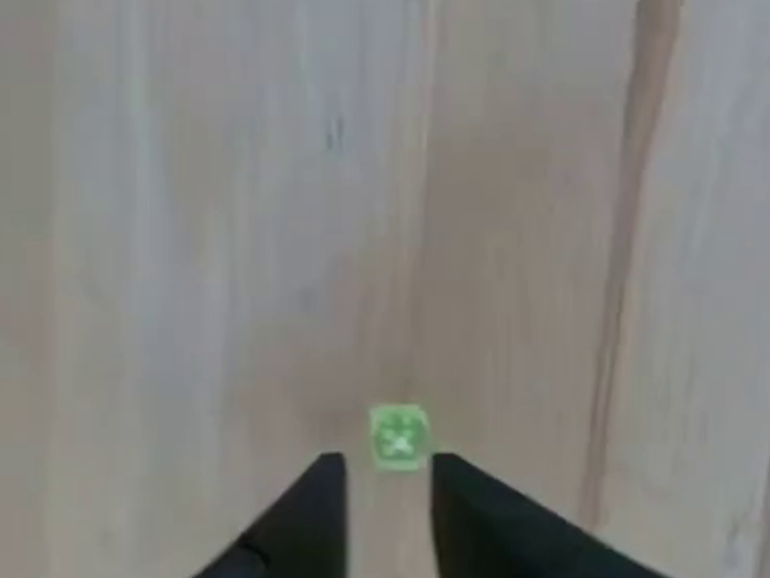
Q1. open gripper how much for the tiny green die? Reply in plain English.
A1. 1.5 centimeters or so.

